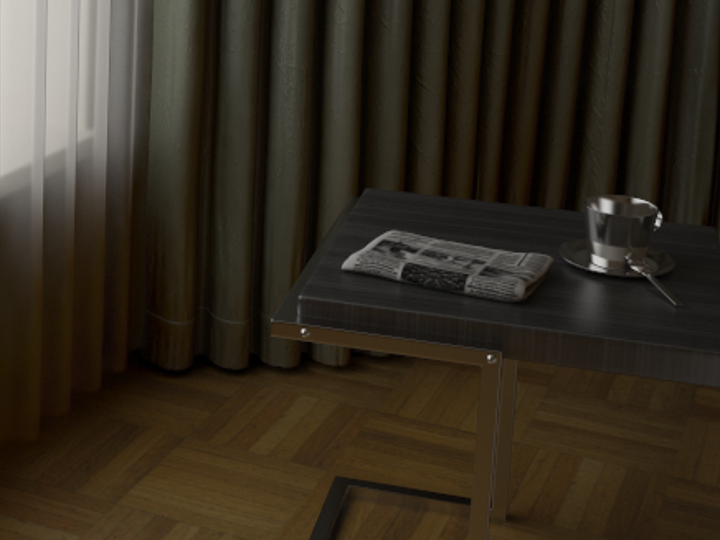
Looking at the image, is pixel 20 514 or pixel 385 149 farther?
pixel 385 149

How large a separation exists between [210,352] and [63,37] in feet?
2.56

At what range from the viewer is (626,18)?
306 cm

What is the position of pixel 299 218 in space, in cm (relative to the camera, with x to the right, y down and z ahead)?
(-11, -10, 278)

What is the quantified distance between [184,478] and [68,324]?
12.6 inches

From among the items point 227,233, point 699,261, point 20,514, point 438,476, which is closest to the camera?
point 699,261

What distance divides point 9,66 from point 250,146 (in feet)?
1.99

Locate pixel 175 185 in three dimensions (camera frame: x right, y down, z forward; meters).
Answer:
(-0.34, -0.15, 2.70)

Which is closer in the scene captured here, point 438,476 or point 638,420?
point 438,476

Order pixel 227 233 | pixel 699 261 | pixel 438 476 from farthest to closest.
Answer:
1. pixel 227 233
2. pixel 438 476
3. pixel 699 261

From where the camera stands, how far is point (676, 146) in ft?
10.6

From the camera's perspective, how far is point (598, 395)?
291 cm

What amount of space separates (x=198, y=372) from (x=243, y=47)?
645 millimetres

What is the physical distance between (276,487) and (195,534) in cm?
20

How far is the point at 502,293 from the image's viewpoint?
1838mm

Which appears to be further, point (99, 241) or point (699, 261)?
point (99, 241)

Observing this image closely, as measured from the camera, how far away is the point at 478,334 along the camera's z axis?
1792 mm

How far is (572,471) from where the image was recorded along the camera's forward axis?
2.61 metres

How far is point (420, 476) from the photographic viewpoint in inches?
100

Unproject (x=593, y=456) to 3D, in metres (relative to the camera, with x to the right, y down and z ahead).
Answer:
(0.40, 0.31, 2.67)

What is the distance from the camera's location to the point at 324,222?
2.82 meters

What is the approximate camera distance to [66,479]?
2.43m

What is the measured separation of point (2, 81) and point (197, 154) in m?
0.54
